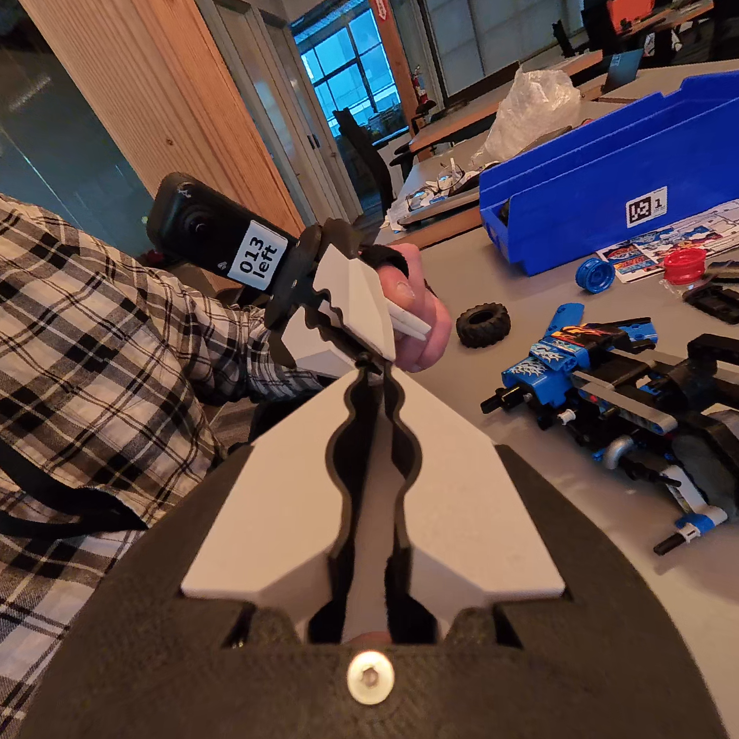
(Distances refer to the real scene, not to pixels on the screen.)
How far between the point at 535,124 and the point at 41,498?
0.986 m

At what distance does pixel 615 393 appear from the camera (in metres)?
0.209

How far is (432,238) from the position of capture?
2.602ft

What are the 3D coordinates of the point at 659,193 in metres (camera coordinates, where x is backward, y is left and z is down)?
(-0.444, -0.317, -0.189)

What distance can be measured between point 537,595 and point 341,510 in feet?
0.122

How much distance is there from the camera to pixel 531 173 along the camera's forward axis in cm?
61.6

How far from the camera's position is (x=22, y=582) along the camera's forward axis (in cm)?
19.5

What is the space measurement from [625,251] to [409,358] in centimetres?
34.9

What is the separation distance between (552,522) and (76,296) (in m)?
0.379

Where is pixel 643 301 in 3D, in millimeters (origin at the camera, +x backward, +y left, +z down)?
(-368, -255, -61)

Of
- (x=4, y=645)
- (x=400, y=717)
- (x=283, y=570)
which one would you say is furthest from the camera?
(x=4, y=645)

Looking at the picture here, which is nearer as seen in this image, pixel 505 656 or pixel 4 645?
pixel 505 656

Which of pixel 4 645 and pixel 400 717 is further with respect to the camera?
pixel 4 645

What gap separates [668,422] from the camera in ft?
0.585

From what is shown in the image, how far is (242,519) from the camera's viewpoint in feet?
0.239

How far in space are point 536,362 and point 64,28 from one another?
2.649ft

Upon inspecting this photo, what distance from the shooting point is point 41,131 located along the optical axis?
291.3 centimetres

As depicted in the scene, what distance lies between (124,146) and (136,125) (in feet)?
0.151

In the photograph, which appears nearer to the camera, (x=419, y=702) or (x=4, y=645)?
(x=419, y=702)

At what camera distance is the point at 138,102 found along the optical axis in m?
0.654

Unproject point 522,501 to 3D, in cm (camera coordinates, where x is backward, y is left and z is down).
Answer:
(-7.7, -3.1, 2.7)

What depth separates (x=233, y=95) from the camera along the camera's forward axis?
0.748 meters

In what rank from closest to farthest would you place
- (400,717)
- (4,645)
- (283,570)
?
(400,717) < (283,570) < (4,645)
